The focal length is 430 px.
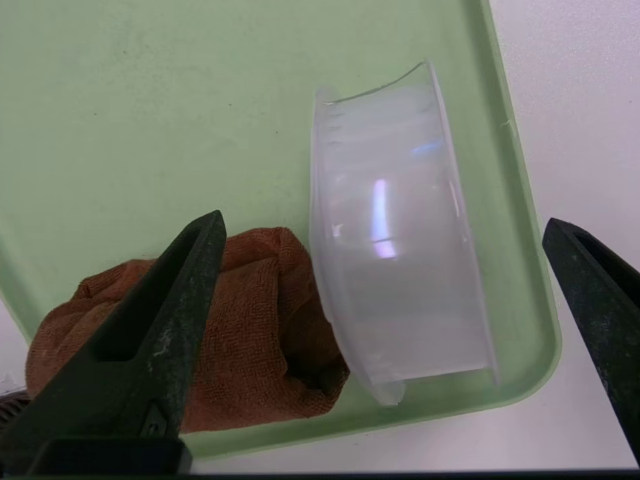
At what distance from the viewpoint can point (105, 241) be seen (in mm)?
227

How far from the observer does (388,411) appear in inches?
9.02

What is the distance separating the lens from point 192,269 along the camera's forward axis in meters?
0.097

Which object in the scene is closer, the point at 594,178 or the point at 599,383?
the point at 594,178

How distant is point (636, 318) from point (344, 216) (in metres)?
0.063

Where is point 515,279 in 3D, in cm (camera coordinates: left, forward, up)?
(-9.1, 19.4, -1.8)

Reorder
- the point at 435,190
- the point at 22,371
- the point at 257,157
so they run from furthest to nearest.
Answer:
1. the point at 22,371
2. the point at 257,157
3. the point at 435,190

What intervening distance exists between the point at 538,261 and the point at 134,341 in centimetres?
16.7

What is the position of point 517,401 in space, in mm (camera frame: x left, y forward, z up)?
(-99, 209, -81)

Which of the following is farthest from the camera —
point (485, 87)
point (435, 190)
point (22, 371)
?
point (22, 371)

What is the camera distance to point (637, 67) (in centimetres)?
16.0

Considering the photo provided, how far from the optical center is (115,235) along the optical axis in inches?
8.86

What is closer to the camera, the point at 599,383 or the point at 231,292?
the point at 231,292

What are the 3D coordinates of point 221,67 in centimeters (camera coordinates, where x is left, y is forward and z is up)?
(4.2, 18.8, 7.4)

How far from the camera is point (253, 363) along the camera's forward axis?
0.155 m

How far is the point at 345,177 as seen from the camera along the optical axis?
0.339 feet

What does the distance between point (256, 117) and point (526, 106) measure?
0.115m

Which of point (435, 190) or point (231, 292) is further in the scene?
point (231, 292)

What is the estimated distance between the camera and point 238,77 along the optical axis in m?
0.188

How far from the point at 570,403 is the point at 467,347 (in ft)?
0.487

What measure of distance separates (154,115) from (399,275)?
15.2 centimetres

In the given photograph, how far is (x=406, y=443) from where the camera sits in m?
0.240

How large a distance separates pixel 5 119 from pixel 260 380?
17.8cm
